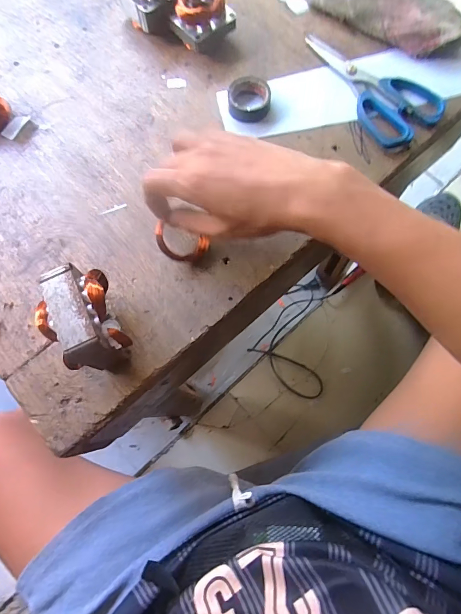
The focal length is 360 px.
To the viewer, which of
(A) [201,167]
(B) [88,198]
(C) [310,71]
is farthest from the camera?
(C) [310,71]

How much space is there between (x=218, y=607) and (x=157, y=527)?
14.5cm

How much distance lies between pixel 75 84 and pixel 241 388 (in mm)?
621

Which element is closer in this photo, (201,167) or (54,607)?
(201,167)

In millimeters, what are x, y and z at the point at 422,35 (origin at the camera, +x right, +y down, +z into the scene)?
(219, -309, 407)

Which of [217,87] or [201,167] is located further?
[217,87]

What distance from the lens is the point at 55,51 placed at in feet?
1.433

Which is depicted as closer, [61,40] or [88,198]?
[88,198]

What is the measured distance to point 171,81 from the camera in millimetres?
420

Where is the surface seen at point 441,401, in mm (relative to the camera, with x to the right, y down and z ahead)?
(233, 104, 395)

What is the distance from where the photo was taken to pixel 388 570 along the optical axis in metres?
0.324

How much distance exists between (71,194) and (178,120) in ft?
0.478

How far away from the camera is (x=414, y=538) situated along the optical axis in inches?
13.89

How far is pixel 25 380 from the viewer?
1.070 ft

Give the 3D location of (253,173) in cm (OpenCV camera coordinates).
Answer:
(1.7, -9.7, 26.0)

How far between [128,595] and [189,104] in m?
0.533

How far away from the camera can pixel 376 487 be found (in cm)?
38.3

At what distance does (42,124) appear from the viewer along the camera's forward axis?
40.7 centimetres

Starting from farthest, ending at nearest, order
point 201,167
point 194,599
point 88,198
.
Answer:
point 88,198 → point 194,599 → point 201,167

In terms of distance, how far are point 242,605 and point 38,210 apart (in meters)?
0.413

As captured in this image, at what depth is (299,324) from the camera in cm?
85.7

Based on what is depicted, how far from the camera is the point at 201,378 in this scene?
95.5 cm

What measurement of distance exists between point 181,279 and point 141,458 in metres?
0.738
